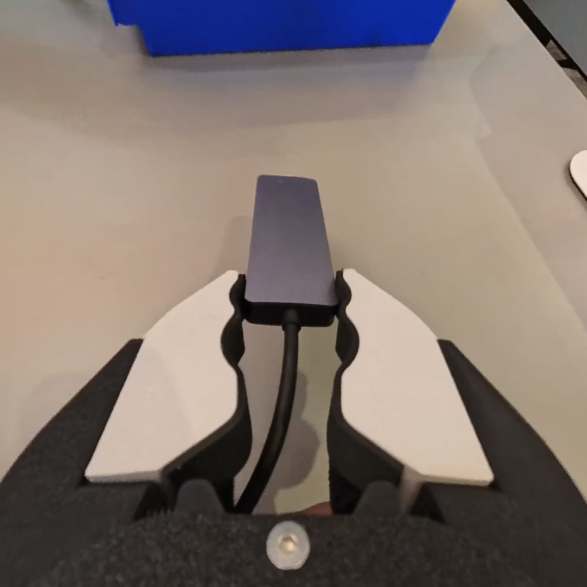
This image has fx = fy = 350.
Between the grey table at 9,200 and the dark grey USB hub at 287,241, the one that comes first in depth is the dark grey USB hub.
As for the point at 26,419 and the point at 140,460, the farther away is the point at 26,419.
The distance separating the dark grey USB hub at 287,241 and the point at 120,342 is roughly 0.12 metres.
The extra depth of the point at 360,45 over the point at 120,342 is 0.14 metres.
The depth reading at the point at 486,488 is 0.06 metres.
